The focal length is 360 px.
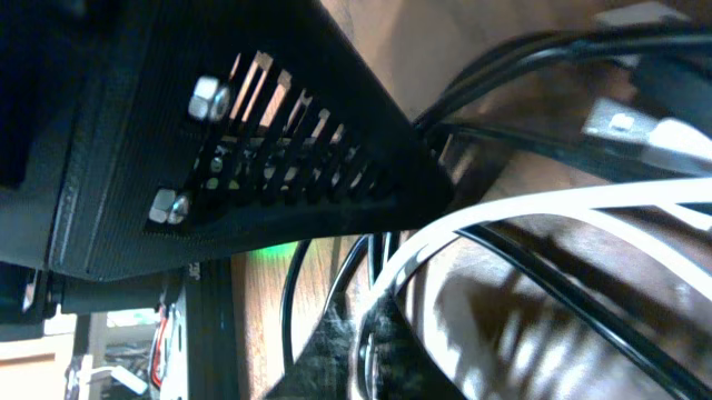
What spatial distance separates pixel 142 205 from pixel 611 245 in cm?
8.5

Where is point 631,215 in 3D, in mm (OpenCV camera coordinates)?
(52, 3, 67)

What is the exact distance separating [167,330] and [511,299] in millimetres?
214

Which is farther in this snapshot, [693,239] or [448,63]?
[448,63]

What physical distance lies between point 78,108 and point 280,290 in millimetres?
145

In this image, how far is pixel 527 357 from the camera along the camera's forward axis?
80 mm

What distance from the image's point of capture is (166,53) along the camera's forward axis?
0.045 meters

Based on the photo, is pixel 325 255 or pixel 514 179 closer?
pixel 514 179

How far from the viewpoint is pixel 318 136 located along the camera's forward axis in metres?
0.069

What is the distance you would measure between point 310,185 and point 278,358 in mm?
131

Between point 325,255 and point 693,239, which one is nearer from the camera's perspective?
point 693,239

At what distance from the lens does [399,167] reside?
0.257ft

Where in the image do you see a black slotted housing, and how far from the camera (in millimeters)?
(278, 145), 68 millimeters

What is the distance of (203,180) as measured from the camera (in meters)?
0.064

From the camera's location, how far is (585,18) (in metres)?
0.077

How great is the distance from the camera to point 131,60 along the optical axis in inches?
1.73

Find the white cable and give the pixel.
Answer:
[534, 206]

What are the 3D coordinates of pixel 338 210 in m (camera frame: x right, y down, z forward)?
(-0.003, 0.003, 0.079)

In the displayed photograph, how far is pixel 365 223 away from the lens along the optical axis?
85mm
